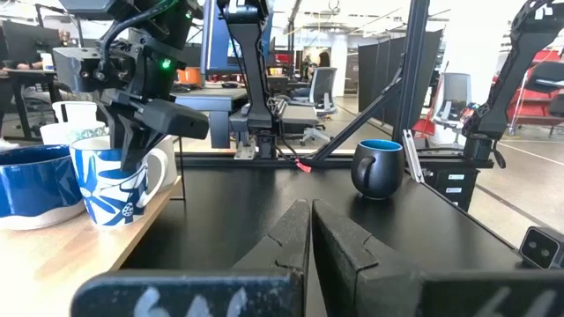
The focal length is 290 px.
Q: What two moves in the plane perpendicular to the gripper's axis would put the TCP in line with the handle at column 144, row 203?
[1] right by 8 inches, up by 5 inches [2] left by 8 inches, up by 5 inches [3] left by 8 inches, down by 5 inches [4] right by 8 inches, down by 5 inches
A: 3
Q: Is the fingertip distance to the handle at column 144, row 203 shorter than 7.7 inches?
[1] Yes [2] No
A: 2
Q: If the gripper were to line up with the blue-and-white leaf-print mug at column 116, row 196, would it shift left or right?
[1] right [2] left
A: 2
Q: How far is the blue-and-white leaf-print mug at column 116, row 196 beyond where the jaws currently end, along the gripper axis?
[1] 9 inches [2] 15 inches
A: 1
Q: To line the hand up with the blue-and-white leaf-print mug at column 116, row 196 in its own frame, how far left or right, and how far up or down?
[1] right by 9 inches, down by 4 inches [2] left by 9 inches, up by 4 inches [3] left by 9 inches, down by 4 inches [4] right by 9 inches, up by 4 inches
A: 3
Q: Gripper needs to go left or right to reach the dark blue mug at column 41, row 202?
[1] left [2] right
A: 1
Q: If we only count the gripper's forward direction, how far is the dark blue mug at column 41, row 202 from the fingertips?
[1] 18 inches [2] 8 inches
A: 2
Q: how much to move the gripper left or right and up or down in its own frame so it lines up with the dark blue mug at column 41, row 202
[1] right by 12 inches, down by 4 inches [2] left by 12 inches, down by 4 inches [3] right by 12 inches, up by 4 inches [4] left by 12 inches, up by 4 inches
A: 2
